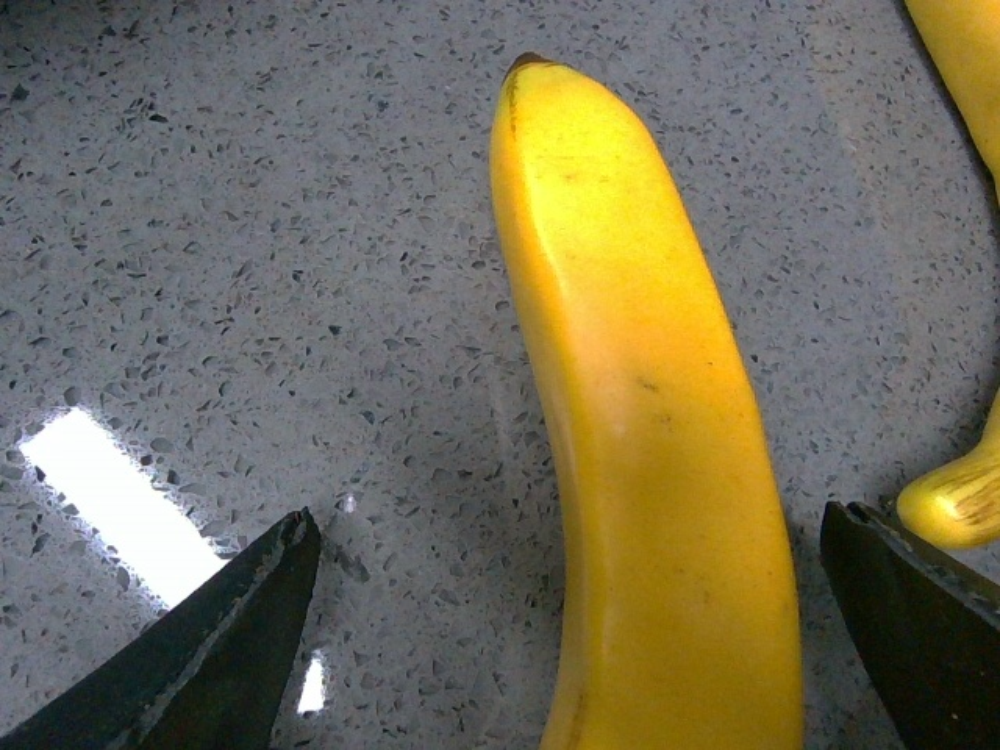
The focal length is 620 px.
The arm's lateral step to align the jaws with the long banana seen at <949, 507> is 8 cm to the right.
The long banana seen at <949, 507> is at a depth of 12 cm.
